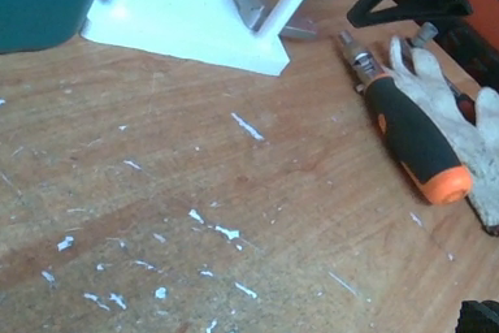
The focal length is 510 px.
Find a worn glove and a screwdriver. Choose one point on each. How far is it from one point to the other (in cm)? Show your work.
Worn glove: pixel (478, 145), depth ~ 44.8 cm
Screwdriver: pixel (412, 135), depth ~ 38.1 cm
Gap across the image ~ 8.7 cm
Depth gap = 44.8 - 38.1 = 6.7 cm
Total distance = sqrt(gap across the image**2 + depth gap**2) = sqrt(8.7**2 + 6.7**2) = 11.0 cm
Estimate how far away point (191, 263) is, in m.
0.254
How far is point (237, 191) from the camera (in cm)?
29.9
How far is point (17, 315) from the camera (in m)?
0.201
